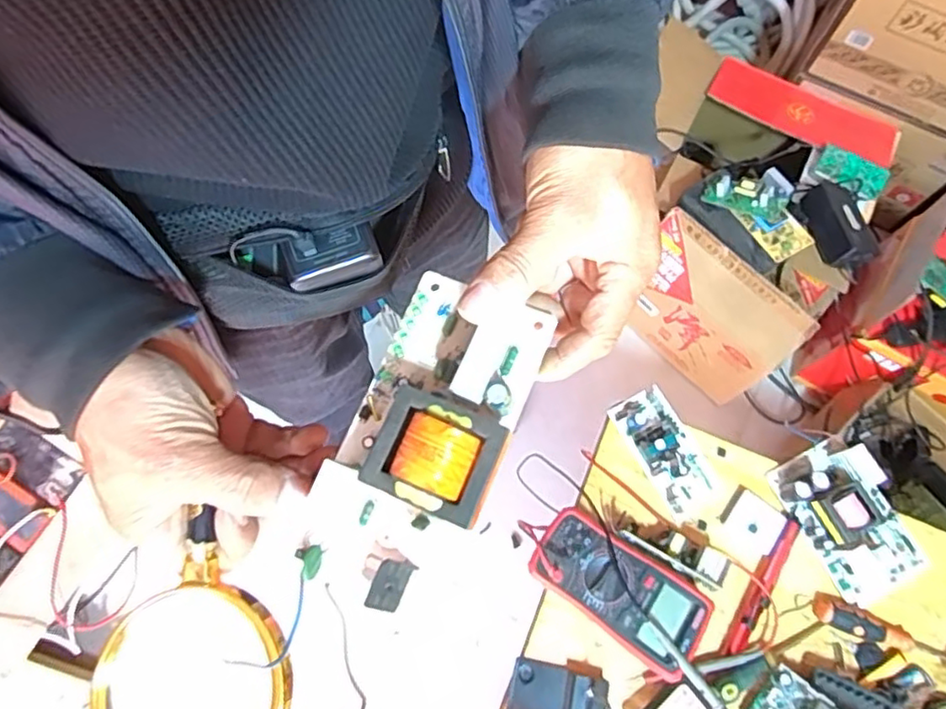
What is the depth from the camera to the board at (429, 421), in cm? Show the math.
Opposite edges: (537, 297), (380, 611)
True size parallel to the image plane ≈ 16.6 cm
Size in the image = √((537 - 380)² + (611 - 297)²) = 351 px
Focal length ≈ 640 px
Distance from the camera = focal length × true size / size in the image = 640 × 16.6 / 351 = 30.3 cm
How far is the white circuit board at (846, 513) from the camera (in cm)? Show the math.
Opposite edges: (805, 450), (892, 591)
True size parallel to the image plane ≈ 18.6 cm
Size in the image = √((892 - 805)² + (591 - 450)²) = 166 px
Distance from the camera = focal length × true size / size in the image = 640 × 18.6 / 166 = 71.7 cm
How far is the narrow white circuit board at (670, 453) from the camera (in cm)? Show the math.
Opposite edges: (630, 396), (704, 512)
True size parallel to the image plane ≈ 16.0 cm
Size in the image = √((704 - 630)² + (512 - 396)²) = 138 px
Distance from the camera = focal length × true size / size in the image = 640 × 16.0 / 138 = 74.2 cm
